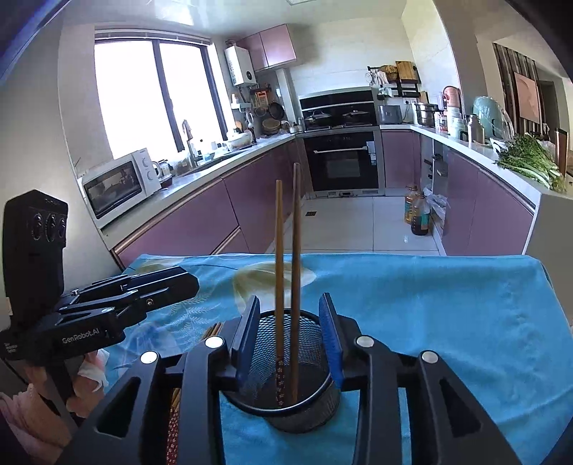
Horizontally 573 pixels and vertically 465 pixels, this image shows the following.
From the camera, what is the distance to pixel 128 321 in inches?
3.75

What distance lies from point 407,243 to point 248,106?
2.227 metres

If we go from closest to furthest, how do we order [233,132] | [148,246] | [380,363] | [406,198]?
1. [380,363]
2. [148,246]
3. [406,198]
4. [233,132]

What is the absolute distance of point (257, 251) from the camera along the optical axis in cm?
153.4

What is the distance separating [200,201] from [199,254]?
0.846 ft

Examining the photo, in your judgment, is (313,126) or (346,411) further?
(313,126)

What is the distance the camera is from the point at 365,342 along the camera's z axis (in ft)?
0.252

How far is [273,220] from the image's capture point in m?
1.783

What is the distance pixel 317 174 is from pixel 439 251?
5.145 feet

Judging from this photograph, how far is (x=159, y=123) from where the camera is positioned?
137.2cm

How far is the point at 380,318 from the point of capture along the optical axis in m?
0.244

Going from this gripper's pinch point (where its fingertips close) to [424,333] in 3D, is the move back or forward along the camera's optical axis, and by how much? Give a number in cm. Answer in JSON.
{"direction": "forward", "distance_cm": 7.6}

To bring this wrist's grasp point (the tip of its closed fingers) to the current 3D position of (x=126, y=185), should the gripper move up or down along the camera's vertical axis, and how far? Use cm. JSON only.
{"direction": "up", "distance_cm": 32.2}

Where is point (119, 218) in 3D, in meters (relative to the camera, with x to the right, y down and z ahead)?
(-0.745, -0.128, 0.760)

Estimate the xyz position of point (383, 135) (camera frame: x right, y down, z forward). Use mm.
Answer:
(979, -1145, 1878)

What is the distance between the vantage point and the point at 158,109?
1319 mm

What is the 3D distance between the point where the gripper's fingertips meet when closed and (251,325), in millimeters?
38

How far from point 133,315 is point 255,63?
118.81 inches

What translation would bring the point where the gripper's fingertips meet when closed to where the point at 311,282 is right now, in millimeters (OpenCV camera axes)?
(35, 15, 193)

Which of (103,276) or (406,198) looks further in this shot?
(406,198)

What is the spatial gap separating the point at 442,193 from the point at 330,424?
5.582ft

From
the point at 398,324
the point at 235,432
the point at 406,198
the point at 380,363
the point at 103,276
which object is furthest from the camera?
the point at 406,198

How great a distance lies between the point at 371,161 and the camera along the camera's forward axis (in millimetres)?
2092

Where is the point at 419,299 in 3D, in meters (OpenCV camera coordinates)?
(0.173, 0.068, 0.244)

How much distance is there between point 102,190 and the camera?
666 mm

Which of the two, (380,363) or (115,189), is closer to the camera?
(380,363)

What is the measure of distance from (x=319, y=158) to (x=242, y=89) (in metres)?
1.277
